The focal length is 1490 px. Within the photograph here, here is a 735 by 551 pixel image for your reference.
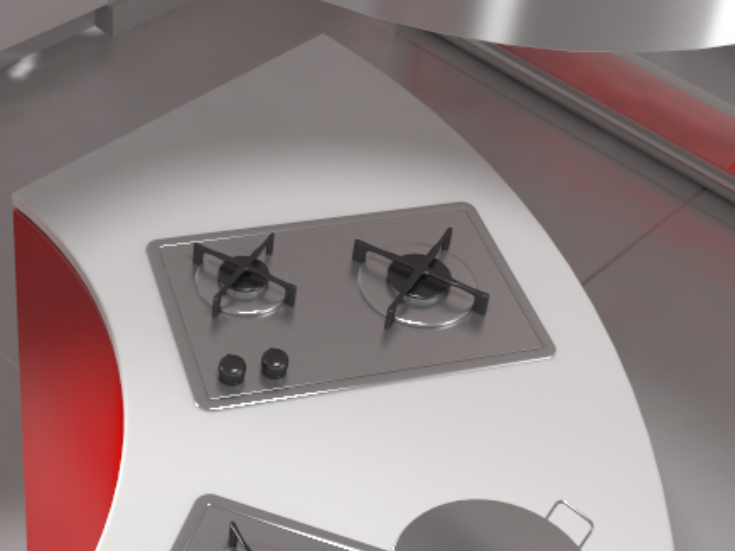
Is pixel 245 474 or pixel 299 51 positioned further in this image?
pixel 299 51

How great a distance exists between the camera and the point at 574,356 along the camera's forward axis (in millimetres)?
1851

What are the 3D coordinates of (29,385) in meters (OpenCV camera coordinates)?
(-0.49, 0.16, 2.17)

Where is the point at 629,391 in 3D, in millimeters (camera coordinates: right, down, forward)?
(314, 139, 1819)

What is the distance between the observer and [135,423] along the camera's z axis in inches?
66.3

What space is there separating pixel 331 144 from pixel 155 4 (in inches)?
74.0

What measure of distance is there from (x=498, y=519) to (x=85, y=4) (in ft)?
8.48

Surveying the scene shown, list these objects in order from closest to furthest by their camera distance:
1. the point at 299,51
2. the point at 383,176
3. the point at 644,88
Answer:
the point at 383,176, the point at 299,51, the point at 644,88

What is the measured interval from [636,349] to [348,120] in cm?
123

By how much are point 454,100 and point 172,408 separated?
2.18 metres

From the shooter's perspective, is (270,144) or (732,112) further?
(732,112)

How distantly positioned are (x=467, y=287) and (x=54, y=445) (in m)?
0.71

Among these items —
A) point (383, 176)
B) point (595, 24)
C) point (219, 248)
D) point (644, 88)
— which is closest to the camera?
point (595, 24)

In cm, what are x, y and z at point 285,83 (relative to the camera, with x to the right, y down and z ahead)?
(-12, -29, 221)

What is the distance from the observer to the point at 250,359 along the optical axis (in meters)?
1.77

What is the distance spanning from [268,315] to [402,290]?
17 cm

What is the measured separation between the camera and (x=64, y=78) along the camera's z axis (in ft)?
11.9

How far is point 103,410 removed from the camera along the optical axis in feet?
6.32

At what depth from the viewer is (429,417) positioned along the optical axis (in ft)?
5.73

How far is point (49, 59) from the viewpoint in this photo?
3.68 m

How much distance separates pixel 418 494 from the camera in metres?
1.66

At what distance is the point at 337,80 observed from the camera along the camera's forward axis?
2228 millimetres

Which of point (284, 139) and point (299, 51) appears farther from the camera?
point (299, 51)
